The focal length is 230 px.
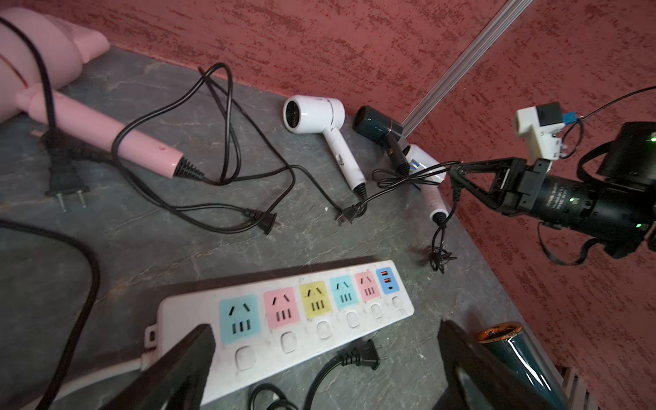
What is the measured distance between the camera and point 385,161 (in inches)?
23.68

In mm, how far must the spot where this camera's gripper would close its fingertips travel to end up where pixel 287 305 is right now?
157

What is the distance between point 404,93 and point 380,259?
1.727 feet

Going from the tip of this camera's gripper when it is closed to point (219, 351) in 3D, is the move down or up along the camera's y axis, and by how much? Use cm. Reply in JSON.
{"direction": "down", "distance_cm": 6.4}

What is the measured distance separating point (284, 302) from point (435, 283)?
1.070ft

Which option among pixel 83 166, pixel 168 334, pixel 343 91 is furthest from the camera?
pixel 343 91

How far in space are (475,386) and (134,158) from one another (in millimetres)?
323

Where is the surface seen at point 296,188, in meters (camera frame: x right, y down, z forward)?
(-0.048, -0.024, 0.383)

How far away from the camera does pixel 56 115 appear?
21.7cm

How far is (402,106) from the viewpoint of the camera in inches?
29.18

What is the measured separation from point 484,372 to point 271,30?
1.700 feet

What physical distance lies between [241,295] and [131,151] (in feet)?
0.606

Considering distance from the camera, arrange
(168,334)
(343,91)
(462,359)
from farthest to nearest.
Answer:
(343,91)
(168,334)
(462,359)

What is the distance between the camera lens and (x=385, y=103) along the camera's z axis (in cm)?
69.9

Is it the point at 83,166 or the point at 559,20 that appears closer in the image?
the point at 83,166

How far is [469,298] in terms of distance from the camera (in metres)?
0.472

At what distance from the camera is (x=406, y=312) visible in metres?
0.319

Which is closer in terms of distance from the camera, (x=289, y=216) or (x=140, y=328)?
(x=140, y=328)

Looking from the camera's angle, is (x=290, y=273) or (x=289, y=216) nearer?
(x=290, y=273)

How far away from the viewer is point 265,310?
226mm

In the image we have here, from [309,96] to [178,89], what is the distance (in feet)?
0.701

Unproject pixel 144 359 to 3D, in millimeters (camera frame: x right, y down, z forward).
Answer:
(-138, 111, 175)

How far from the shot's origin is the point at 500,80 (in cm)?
62.0

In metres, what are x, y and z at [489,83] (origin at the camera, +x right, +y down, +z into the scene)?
(0.454, -0.312, 0.639)

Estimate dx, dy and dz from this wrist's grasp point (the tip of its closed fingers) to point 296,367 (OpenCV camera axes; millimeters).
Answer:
(-31, 109, 145)

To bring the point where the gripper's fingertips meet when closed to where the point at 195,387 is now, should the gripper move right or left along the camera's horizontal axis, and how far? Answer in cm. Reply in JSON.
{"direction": "left", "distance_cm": 4.7}

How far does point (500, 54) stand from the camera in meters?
0.616
